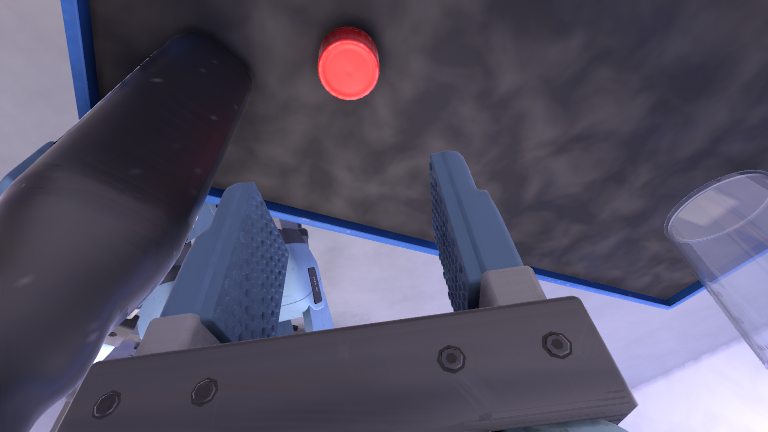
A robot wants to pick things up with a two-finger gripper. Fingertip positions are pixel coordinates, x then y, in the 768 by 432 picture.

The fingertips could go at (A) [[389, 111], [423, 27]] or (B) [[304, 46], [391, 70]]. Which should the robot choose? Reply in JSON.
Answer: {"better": "B", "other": "misses"}

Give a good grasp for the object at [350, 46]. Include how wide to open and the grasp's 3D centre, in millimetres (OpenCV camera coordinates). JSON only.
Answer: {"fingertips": [[301, 58], [394, 62]], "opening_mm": 61, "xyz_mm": [-23, -102, 232]}

